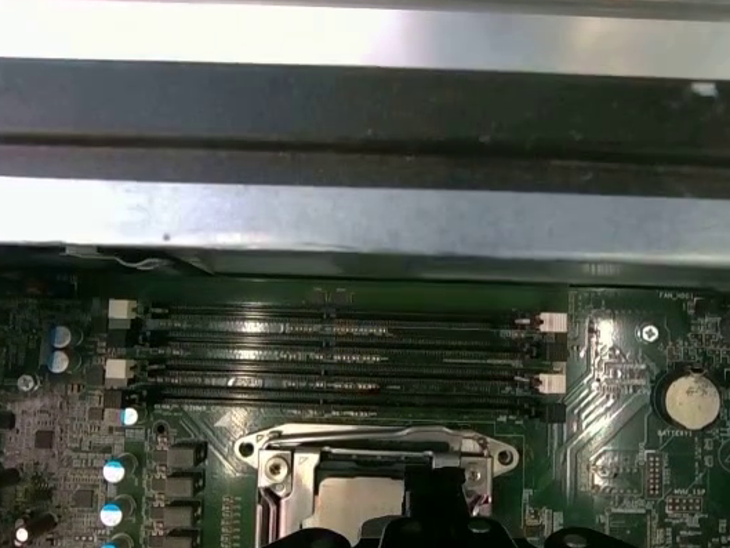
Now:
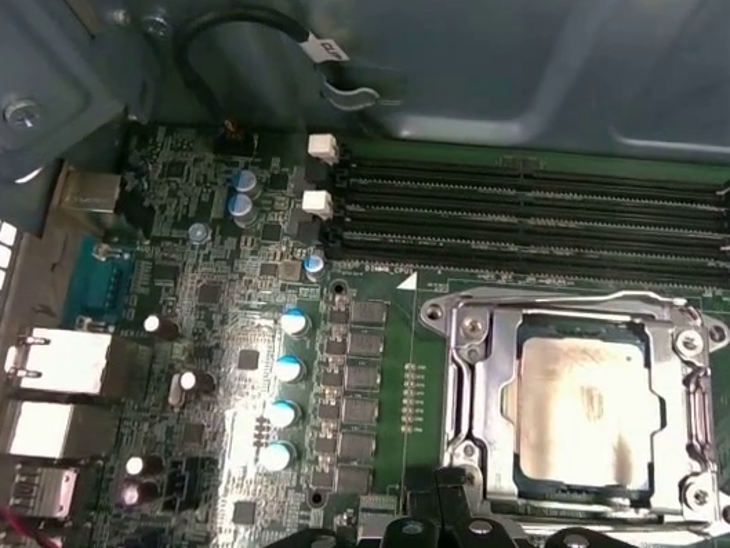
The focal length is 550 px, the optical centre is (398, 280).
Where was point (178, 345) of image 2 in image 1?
[21, 488]
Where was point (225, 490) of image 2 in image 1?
out of view
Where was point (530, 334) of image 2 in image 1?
[330, 470]
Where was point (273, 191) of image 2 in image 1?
[95, 335]
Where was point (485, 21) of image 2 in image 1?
hidden
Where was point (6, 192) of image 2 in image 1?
out of view
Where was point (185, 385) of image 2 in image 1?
[20, 538]
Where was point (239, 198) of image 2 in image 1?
[56, 354]
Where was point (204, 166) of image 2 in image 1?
[29, 312]
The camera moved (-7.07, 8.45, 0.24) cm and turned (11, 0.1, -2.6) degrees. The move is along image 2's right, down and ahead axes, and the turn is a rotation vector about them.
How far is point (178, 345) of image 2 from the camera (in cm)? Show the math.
Same point in image 1: (21, 488)
Lens distortion: small
With the camera's turn undone = (21, 488) rotated by (-11, -0.1, 2.6) degrees = (-29, 600)
Parallax in y = 600 - 345 = 255 px
Pixels from centre = 600 - 280 = 320 px
Depth = (focal length * move down - pixels from centre * move ahead) / parallax = (550 * 8.45 - 320 * 0.24) / 255 = (4647.5 - 76.8) / 255 = 4570.7 / 255 = 17.9 cm
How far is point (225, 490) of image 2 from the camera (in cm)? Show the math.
Same point in image 1: out of view, so can't triangulate
Depth ~ 16.6 cm
